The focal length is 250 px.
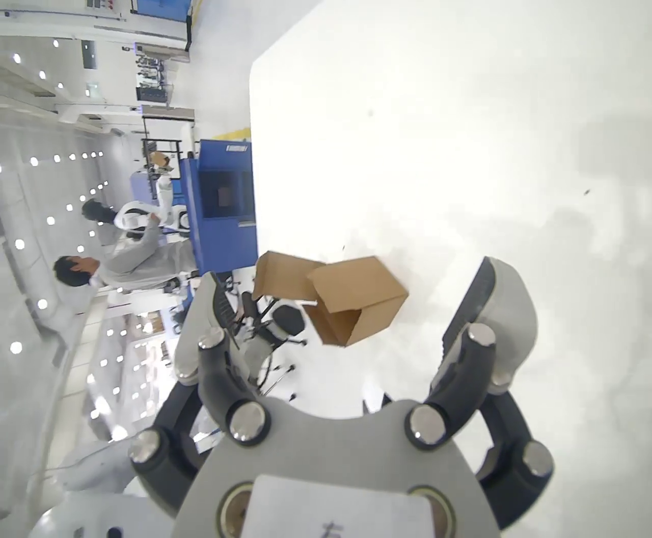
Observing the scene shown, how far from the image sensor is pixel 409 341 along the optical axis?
0.336 meters

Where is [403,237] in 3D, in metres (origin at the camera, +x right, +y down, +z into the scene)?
(0.091, -0.031, 0.318)

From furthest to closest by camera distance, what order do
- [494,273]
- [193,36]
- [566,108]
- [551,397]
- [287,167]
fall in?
[193,36] > [287,167] > [551,397] > [566,108] > [494,273]

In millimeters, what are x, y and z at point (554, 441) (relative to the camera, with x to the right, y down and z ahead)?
(202, 164, 211)

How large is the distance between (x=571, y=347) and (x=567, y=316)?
1.04 inches

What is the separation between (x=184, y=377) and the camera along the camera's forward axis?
7.6 cm

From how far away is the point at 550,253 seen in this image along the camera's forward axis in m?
0.197

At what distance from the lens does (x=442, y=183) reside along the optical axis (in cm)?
26.3

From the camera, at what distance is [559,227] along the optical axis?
0.190 meters

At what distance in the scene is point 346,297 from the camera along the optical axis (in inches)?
11.22

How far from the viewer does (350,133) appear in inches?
14.40

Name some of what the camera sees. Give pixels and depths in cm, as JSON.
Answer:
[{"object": "carton", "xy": [356, 290], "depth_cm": 29.8}]

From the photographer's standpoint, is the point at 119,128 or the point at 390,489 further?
the point at 119,128

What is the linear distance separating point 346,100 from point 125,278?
1684 millimetres

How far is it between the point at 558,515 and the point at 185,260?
1.907m

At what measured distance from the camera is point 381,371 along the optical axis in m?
0.394

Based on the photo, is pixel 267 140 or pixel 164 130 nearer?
pixel 267 140

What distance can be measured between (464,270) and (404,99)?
20.8cm
